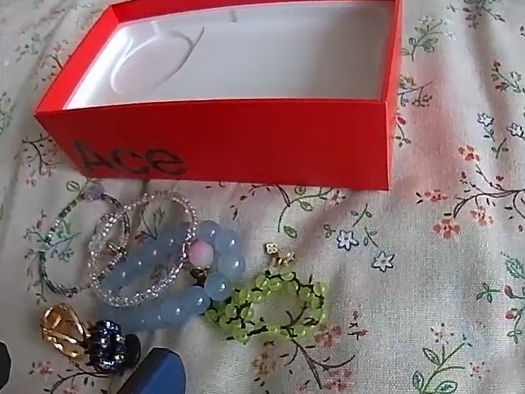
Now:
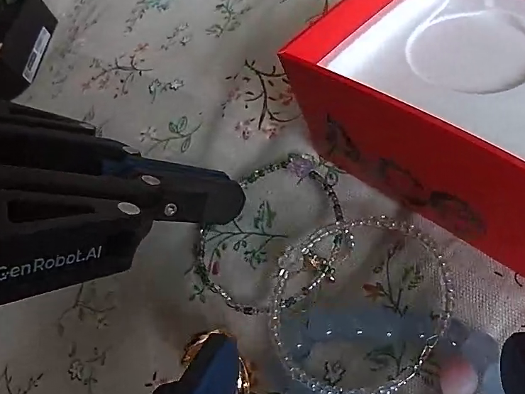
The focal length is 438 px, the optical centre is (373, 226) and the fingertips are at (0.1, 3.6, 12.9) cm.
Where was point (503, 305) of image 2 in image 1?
[215, 202]
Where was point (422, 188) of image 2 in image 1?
[140, 157]
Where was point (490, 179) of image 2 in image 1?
[169, 124]
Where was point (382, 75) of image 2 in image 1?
[97, 101]
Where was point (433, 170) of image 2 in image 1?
[139, 139]
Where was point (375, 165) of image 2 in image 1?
[112, 159]
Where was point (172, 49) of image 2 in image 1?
out of view
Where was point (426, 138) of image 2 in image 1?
[125, 119]
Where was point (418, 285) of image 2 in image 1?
[163, 218]
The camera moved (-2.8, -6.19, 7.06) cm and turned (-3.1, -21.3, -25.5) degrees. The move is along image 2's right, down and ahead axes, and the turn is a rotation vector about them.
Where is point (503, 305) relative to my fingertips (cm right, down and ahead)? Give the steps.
Same point in image 1: (215, 202)
Lens distortion: small
Without the rotation = (215, 202) rotated by (3.1, 21.3, 25.5) degrees = (408, 153)
Disparity in y = 153 - 305 = -152 px
Pixels from centre = 153 - 226 = -73 px
Depth = (focal length * move down - pixels from centre * move ahead) / disparity = (438 * (-6.19) - (-73) * 7.06) / (-152) = (-2711.22 - (-515.38)) / (-152) = -2195.84 / (-152) = 14.4 cm
Right of the camera: about 4.5 cm
Down from the camera: about 2.7 cm
From the fingertips = (right, down, depth) - fingertips = (4.5, 2.7, 14.4) - (0.1, 3.6, 12.9) = (4.4, -0.9, 1.5) cm
Between the fingers? no
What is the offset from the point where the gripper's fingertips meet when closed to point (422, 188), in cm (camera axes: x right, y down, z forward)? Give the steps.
Same point in image 1: (140, 157)
Lens distortion: too large to triangulate
Depth by eye: about 14.1 cm
Right of the camera = (x - centre x) * depth / focal length = (422 - 373) * 14.1 / 438 = 1.6 cm
Down from the camera = (y - centre y) * depth / focal length = (188 - 226) * 14.1 / 438 = -1.2 cm
From the fingertips = (right, down, depth) - fingertips = (1.6, -1.2, 14.1) - (0.1, 3.6, 12.9) = (1.5, -4.8, 1.2) cm
Between the fingers? no
